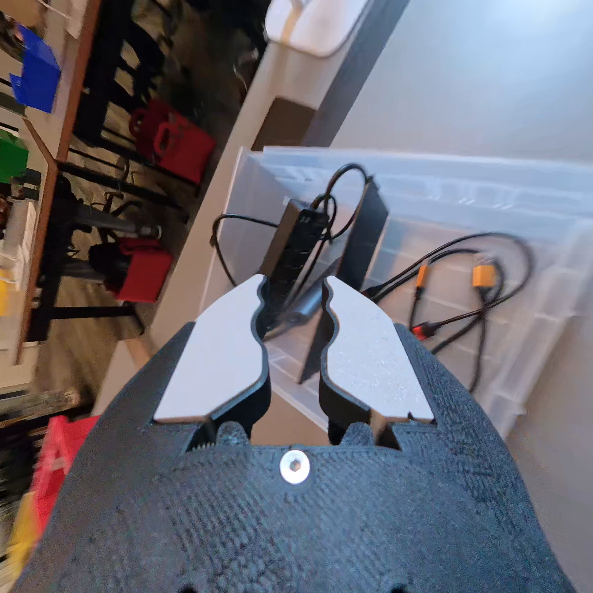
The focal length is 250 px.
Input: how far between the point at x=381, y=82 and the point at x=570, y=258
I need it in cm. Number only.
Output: 26.2
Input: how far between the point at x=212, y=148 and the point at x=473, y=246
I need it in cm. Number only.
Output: 174.1
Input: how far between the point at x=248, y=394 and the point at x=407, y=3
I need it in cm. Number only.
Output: 42.0
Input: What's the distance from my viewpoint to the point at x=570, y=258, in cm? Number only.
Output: 16.2
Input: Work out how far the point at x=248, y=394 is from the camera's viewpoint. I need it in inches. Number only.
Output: 2.7
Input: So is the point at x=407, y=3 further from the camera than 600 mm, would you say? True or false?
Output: false
